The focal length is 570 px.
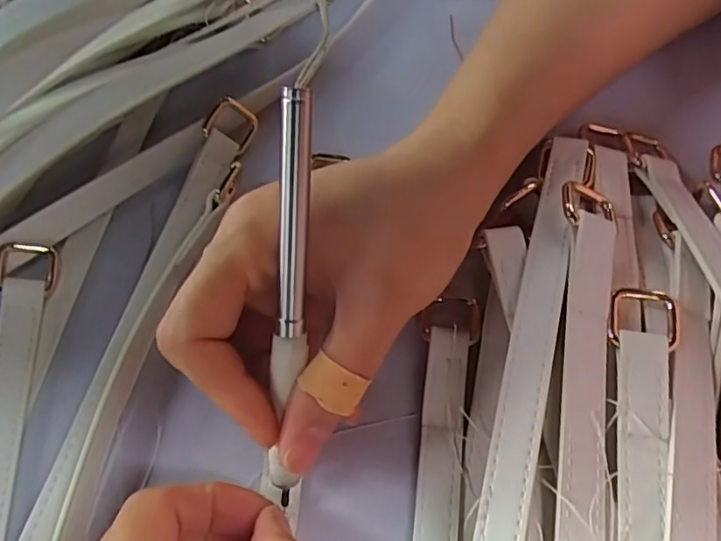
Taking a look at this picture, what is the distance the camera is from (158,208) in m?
0.27

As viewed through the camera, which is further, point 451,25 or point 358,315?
point 451,25

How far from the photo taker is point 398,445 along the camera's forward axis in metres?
0.21

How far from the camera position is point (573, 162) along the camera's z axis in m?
0.24

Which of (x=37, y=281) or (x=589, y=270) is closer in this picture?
(x=589, y=270)

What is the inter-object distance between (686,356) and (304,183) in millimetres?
141

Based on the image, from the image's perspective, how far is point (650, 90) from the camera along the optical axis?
260 mm

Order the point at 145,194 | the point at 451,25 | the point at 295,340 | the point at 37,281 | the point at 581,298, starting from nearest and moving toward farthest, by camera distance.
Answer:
the point at 295,340, the point at 581,298, the point at 37,281, the point at 145,194, the point at 451,25

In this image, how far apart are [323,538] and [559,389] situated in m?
0.10

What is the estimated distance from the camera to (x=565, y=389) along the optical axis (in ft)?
0.62

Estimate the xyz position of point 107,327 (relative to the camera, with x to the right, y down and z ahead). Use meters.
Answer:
(-0.109, 0.025, 0.246)

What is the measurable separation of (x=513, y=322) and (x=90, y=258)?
18.4cm

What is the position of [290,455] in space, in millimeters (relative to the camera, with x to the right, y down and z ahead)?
(-21, 57, 175)

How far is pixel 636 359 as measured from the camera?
0.625 ft

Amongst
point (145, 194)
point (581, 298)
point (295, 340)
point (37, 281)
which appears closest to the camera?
point (295, 340)

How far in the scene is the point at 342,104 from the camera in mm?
302

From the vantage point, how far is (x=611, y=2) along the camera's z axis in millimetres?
233

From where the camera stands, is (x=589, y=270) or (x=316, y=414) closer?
(x=316, y=414)

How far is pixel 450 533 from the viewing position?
0.631ft

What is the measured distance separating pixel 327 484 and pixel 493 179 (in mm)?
127

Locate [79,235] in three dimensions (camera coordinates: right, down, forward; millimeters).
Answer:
(-126, -16, 254)

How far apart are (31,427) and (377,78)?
8.97 inches

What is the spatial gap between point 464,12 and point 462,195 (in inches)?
6.40
